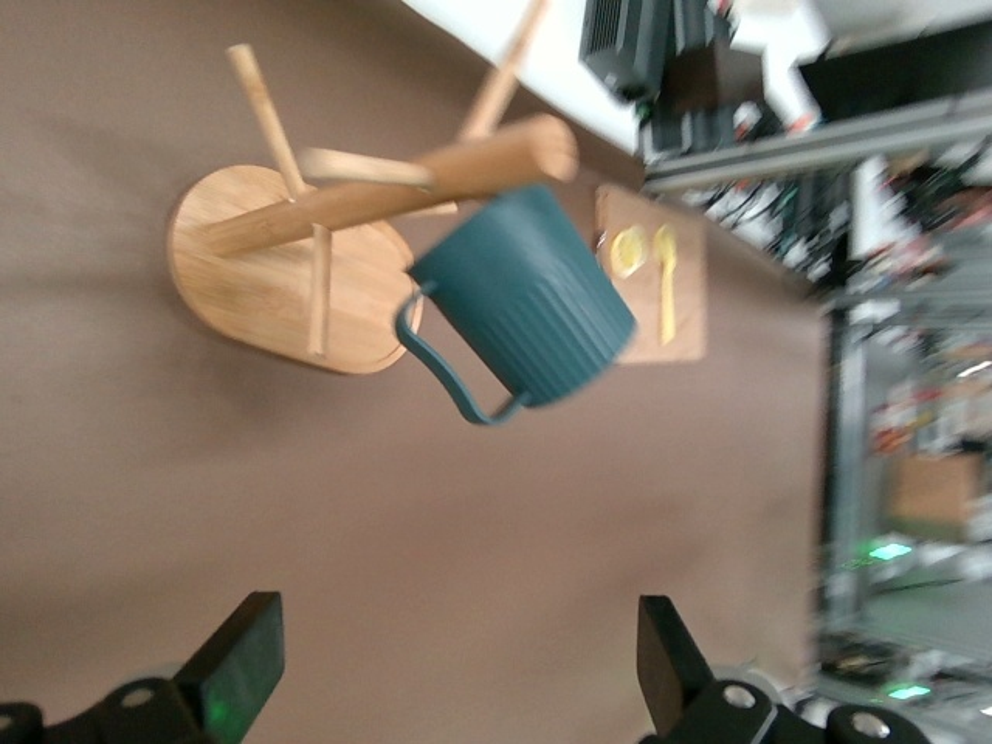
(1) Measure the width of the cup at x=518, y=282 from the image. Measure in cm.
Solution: ~9.1 centimetres.
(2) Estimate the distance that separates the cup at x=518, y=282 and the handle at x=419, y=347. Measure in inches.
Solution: ~2.6 inches.
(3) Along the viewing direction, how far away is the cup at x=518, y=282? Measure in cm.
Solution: ~24.5 centimetres.
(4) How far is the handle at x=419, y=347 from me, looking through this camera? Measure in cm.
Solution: ~28.4 centimetres.
